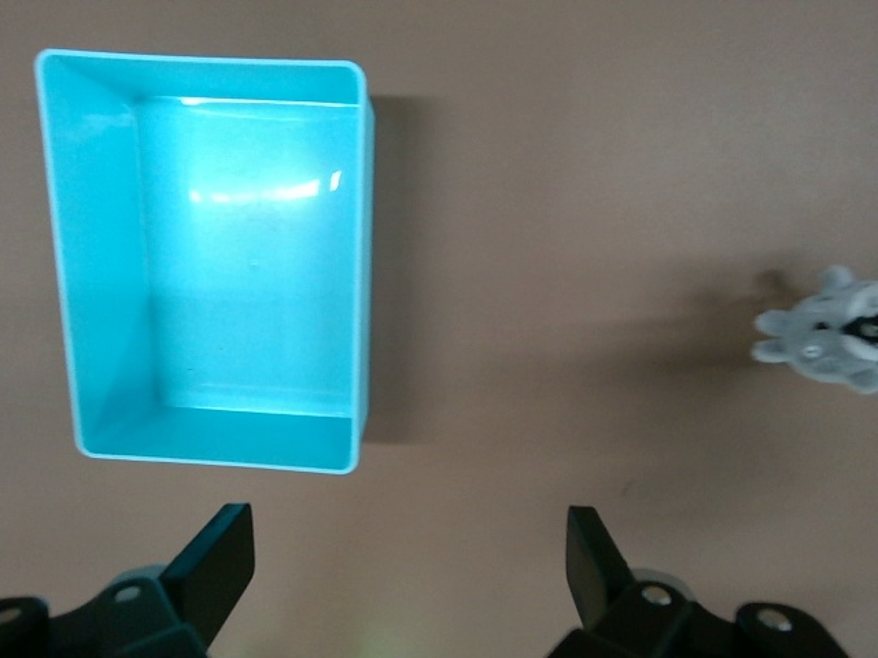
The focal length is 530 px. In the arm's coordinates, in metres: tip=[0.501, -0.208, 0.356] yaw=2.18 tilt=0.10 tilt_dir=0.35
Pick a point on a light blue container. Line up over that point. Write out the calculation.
Light blue container: pixel (211, 178)
Where the gripper would land: (442, 329)
Error right in the picture: about -0.214 m
Error up in the picture: about 0.148 m
Picture right, in the arm's axes = (cos(yaw), sin(yaw)) = (cos(2.18), sin(2.18)) = (-0.572, 0.820)
Picture up, in the arm's axes = (-sin(yaw), cos(yaw)) = (-0.820, -0.572)
Move = error right * picture right + error up * picture up = -0.214 * (-0.572, 0.820) + 0.148 * (-0.820, -0.572) = (0.001, -0.260) m
Goal = tip + move = (0.501, -0.208) + (0.001, -0.260) = (0.502, -0.468) m
Length of the move = sqrt(0.001^2 + (-0.260)^2) = 0.260 m
Lined up before the move (within 0.02 m)? 0.260 >= 0.02, so no
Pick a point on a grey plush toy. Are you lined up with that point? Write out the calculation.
Grey plush toy: pixel (827, 336)
Where the gripper would land: (442, 329)
Error right in the picture: about 0.290 m
Error up in the picture: about 0.012 m
Picture right, in the arm's axes = (cos(yaw), sin(yaw)) = (cos(2.18), sin(2.18)) = (-0.572, 0.820)
Picture up, in the arm's axes = (-sin(yaw), cos(yaw)) = (-0.820, -0.572)
Move = error right * picture right + error up * picture up = 0.290 * (-0.572, 0.820) + 0.012 * (-0.820, -0.572) = (-0.176, 0.231) m
Goal = tip + move = (0.501, -0.208) + (-0.176, 0.231) = (0.325, 0.023) m
Length of the move = sqrt((-0.176)^2 + 0.231^2) = 0.290 m
Lined up (within 0.02 m)? 0.290 >= 0.02, so no
